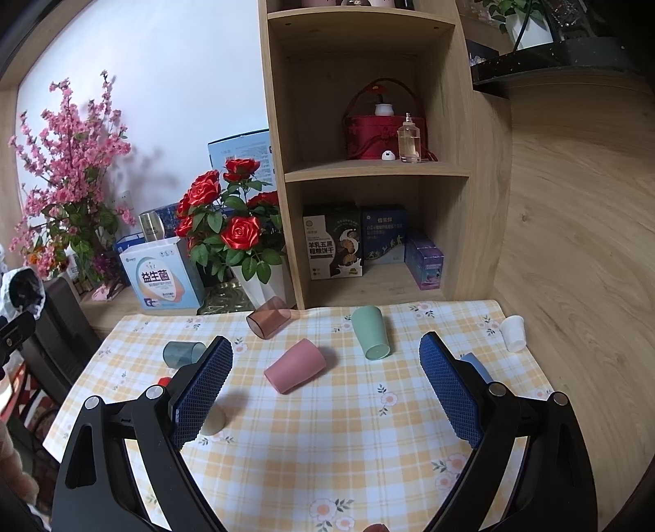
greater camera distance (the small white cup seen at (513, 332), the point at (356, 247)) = the point at (356, 247)
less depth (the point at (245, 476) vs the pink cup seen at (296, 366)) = the point at (245, 476)
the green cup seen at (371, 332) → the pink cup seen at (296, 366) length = 6.5 inches
